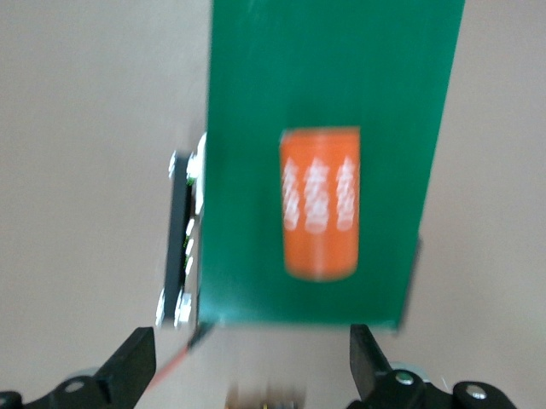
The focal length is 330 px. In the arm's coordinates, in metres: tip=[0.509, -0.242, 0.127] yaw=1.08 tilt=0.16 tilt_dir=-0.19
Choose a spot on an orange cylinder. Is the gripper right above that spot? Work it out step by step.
Orange cylinder: at (320, 205)
Spot straight below the gripper: (255, 274)
Offset right in the picture ≈ 0.036 m
Offset up in the picture ≈ 0.058 m
Picture right, in the arm's axes = (cos(yaw), sin(yaw)) = (cos(1.08), sin(1.08)) = (0.471, 0.882)
Picture up, in the arm's axes = (-sin(yaw), cos(yaw)) = (-0.882, 0.471)
Move = offset right × picture right + offset up × picture up = 0.036 × (0.471, 0.882) + 0.058 × (-0.882, 0.471) = (-0.034, 0.059) m
Target = tip + move = (0.509, -0.242) + (-0.034, 0.059) = (0.475, -0.183) m
Distance to move = √((-0.034)² + 0.059²) = 0.068 m
Lined up (within 0.02 m)? 0.068 ≥ 0.02, so no
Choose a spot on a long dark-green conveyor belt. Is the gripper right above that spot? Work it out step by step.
Long dark-green conveyor belt: at (333, 84)
Spot straight below the gripper: (255, 274)
Offset right in the picture ≈ 0.051 m
Offset up in the picture ≈ 0.124 m
Picture right, in the arm's axes = (cos(yaw), sin(yaw)) = (cos(1.08), sin(1.08)) = (0.471, 0.882)
Picture up, in the arm's axes = (-sin(yaw), cos(yaw)) = (-0.882, 0.471)
Move = offset right × picture right + offset up × picture up = 0.051 × (0.471, 0.882) + 0.124 × (-0.882, 0.471) = (-0.085, 0.103) m
Target = tip + move = (0.509, -0.242) + (-0.085, 0.103) = (0.424, -0.139) m
Distance to move = √((-0.085)² + 0.103²) = 0.134 m
Lined up (within 0.02 m)? 0.134 ≥ 0.02, so no
